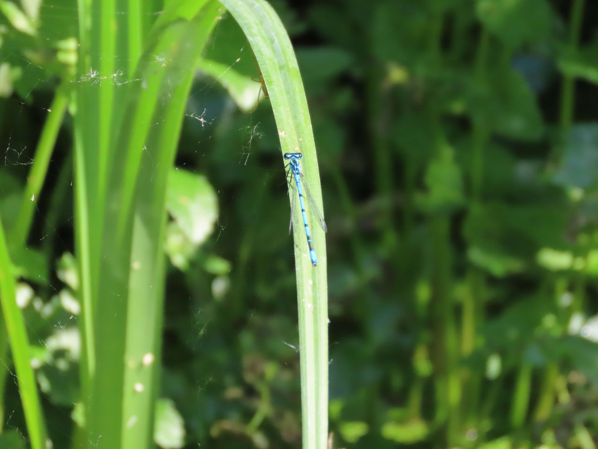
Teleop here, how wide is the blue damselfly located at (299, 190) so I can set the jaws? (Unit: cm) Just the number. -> 0.6
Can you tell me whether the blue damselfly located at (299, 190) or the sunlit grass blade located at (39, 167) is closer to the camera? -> blue damselfly
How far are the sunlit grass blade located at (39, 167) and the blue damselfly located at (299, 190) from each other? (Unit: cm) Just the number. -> 9.3
